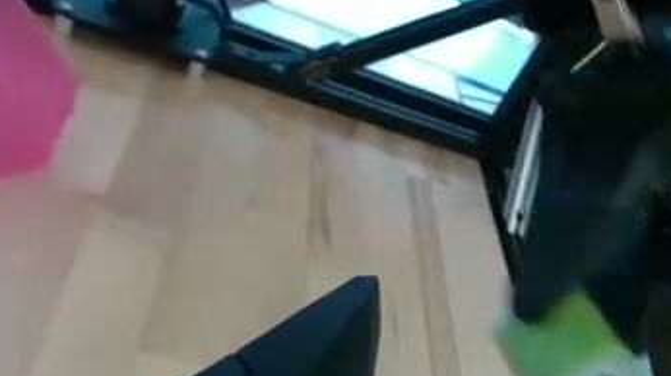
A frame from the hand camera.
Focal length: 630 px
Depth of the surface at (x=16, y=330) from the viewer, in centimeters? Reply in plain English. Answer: The z-distance from the camera to the surface at (x=16, y=330) is 36.3 centimeters.
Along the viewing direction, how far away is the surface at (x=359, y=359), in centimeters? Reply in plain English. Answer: The z-distance from the camera to the surface at (x=359, y=359) is 9.3 centimeters.
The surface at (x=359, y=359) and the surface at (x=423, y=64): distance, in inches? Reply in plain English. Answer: Measured in 3D, the distance from the surface at (x=359, y=359) to the surface at (x=423, y=64) is 25.7 inches.
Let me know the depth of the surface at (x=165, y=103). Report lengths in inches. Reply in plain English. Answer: From where the picture was taken, the surface at (x=165, y=103) is about 21.6 inches away.
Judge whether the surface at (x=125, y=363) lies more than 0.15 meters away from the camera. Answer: Yep.
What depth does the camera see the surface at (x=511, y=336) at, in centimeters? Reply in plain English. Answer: In camera coordinates, the surface at (x=511, y=336) has a depth of 16.2 centimeters.
